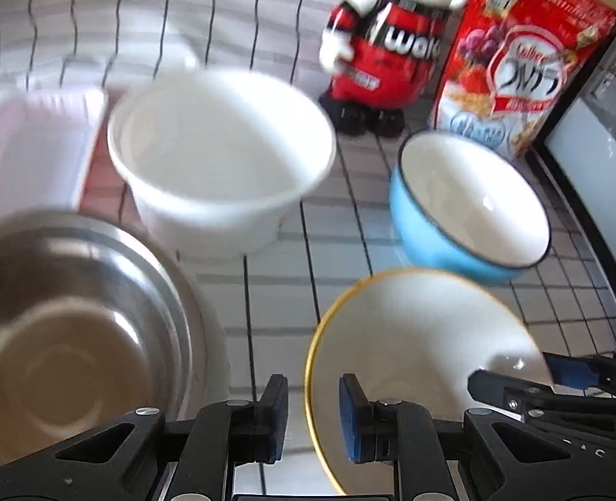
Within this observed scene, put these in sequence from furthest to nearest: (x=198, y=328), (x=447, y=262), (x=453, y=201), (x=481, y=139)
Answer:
(x=481, y=139), (x=453, y=201), (x=447, y=262), (x=198, y=328)

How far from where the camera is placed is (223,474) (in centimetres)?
6.6

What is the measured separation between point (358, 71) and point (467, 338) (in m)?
0.250

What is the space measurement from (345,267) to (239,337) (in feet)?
0.326

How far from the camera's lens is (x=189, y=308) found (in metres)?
0.190

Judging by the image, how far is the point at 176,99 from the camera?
28.4 cm

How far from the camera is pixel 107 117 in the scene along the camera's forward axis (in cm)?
34.8

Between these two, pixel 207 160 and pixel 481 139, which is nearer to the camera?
pixel 207 160

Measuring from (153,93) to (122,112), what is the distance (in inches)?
1.36

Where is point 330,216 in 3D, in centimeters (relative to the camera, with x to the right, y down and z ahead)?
(1.8, -2.8, 33.9)

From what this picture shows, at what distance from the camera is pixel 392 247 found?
335 millimetres

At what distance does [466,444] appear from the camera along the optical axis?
3.29 inches

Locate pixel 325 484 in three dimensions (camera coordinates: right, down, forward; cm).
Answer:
(1.0, 13.4, 21.0)

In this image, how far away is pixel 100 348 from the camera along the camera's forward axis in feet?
0.706

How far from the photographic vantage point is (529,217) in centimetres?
31.5

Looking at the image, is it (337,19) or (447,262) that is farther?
(337,19)

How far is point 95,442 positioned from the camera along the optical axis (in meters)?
0.074

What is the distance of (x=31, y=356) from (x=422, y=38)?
1.246 feet

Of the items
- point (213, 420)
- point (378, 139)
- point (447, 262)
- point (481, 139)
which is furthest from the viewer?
point (378, 139)

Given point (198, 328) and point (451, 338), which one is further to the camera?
point (451, 338)

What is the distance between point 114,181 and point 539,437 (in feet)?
1.071

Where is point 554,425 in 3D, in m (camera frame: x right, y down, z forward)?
(0.105, 0.072, 0.140)

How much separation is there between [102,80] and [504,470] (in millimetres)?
409
